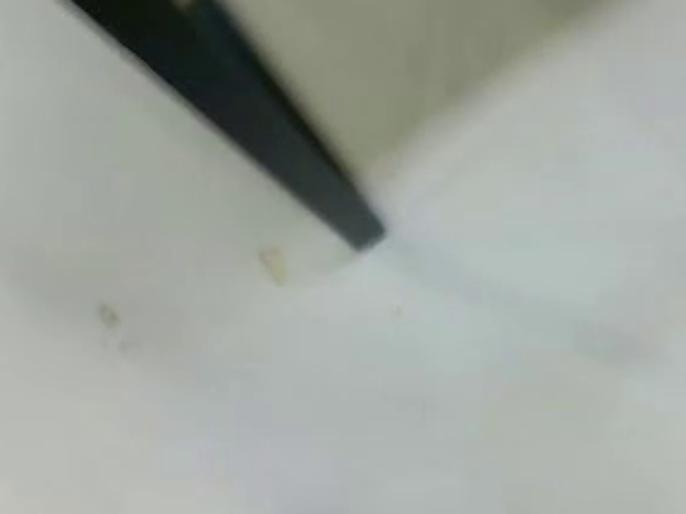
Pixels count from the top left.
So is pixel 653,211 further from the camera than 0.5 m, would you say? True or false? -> False
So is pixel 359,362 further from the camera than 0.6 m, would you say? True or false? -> False
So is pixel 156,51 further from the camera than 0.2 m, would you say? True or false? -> False
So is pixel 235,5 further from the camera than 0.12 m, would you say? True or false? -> True
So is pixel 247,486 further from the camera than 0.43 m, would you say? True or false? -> False
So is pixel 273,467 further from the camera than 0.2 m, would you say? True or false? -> True
